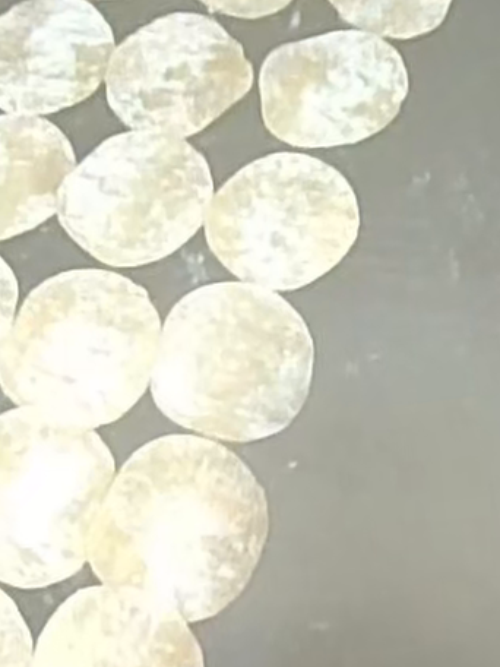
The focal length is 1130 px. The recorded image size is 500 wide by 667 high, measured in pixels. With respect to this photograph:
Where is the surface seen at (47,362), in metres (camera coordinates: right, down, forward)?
(-0.100, 0.015, 0.568)

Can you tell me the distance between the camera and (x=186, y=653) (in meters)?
0.49

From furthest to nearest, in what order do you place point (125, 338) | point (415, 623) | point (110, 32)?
point (110, 32) > point (125, 338) > point (415, 623)

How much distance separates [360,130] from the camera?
24.75 inches

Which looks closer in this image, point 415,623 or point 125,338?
point 415,623

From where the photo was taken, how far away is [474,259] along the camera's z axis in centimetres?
58.8

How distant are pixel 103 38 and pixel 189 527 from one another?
0.30 metres

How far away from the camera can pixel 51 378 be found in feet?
1.85

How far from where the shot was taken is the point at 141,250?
596 millimetres

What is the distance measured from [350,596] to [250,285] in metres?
0.17

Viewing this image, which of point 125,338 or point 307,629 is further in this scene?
point 125,338

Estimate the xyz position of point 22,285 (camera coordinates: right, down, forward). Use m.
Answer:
(-0.117, -0.024, 0.590)

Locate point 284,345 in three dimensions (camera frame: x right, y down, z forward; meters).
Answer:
(0.017, 0.007, 0.566)

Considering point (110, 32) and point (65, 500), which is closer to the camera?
point (65, 500)

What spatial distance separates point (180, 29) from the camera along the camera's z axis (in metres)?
0.67

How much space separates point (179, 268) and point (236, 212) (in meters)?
0.04

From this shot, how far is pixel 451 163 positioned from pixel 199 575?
0.868ft

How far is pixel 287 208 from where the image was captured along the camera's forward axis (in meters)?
0.61

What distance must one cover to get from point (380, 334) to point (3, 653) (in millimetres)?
235

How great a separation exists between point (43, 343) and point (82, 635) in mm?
152

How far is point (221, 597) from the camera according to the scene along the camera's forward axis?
1.658 feet

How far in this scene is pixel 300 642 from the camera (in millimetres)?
493

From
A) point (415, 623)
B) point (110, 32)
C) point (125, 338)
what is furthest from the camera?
point (110, 32)
